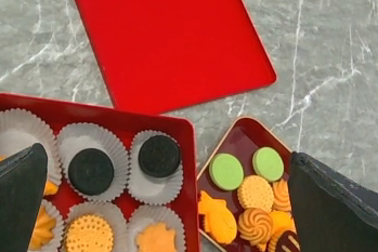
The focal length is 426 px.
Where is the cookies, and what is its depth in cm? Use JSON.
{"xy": [89, 241], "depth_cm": 39.9}
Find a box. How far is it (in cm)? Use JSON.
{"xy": [88, 109], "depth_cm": 40.5}
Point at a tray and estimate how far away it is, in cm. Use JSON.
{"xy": [246, 136], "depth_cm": 54.1}
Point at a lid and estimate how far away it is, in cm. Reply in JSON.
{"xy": [168, 36], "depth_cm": 54.9}
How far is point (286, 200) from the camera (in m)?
0.52
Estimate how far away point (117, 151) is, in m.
0.44
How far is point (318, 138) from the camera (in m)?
0.61
